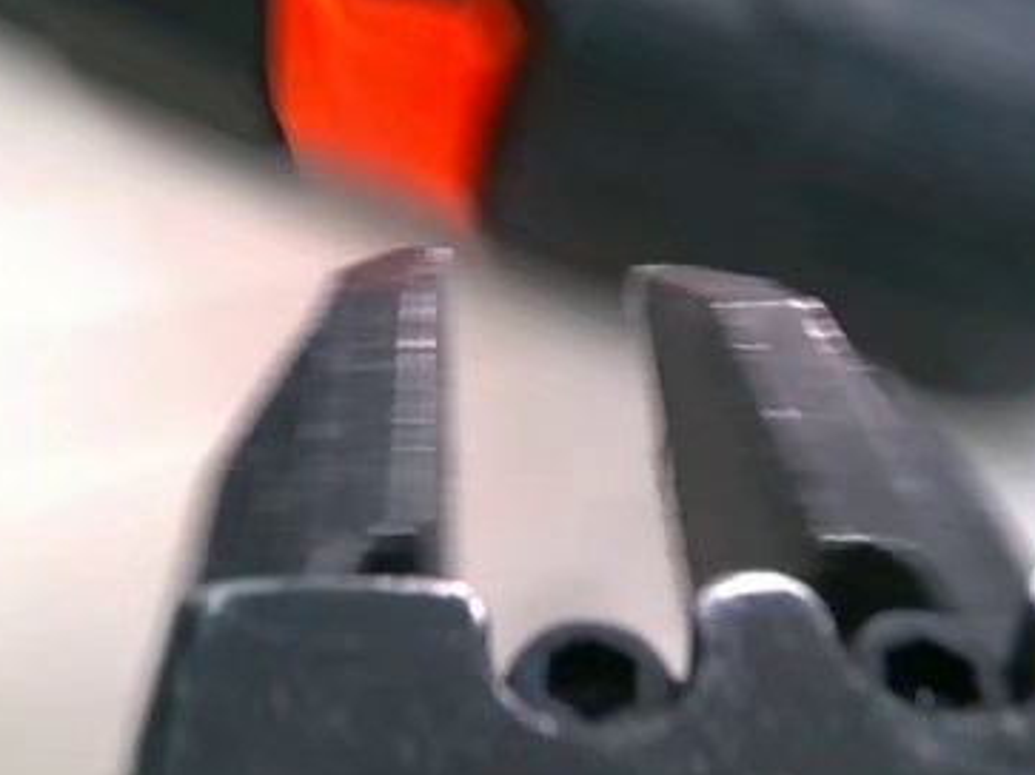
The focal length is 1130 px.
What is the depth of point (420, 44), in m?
0.14
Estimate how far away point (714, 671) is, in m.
0.05
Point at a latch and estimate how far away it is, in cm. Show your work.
Location: (389, 52)
Edges: (265, 24), (503, 104)
Size in pixels = √((503 − 265)² + (104 − 24)²) = 251 px
Actual size ≈ 3.4 cm
Distance from the camera = focal length × actual size / size in pixels = 1130 × 3.4 / 251 = 15.3 cm
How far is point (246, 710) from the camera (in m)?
0.05
